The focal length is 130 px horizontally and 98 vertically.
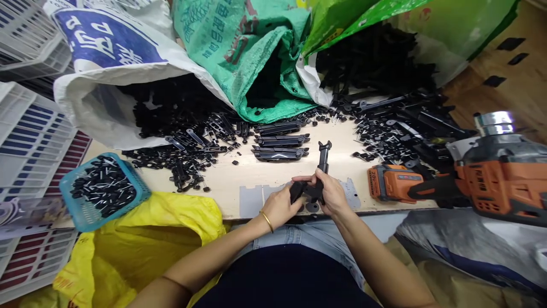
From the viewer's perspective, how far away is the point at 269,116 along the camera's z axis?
0.436m

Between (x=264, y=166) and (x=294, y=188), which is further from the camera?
(x=264, y=166)

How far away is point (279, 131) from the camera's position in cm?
41.5

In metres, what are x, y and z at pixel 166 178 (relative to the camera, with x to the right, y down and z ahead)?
(-0.337, 0.096, 0.426)

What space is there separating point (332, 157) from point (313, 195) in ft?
0.649

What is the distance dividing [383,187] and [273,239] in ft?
0.984

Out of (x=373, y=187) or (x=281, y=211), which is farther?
(x=373, y=187)

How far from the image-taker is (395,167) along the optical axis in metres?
0.318

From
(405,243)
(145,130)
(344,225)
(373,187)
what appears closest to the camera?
(344,225)

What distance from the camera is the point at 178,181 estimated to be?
15.78 inches

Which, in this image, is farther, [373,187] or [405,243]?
[405,243]

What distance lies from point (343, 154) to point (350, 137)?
0.074m

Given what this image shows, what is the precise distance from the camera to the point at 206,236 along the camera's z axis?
0.324 m

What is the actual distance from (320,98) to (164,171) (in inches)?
23.09

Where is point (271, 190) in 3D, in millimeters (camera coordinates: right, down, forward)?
(-2, 127, 379)

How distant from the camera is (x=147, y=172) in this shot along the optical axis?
1.457ft

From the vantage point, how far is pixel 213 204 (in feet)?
1.200

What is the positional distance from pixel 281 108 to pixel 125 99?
60.6 cm

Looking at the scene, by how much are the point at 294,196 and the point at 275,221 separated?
0.069 metres

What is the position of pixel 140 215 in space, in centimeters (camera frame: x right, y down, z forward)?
(-37.8, 22.6, 38.6)

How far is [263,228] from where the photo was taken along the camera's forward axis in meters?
0.237

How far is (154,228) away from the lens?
1.744 feet

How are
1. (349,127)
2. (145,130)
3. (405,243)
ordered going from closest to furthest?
(349,127) < (145,130) < (405,243)
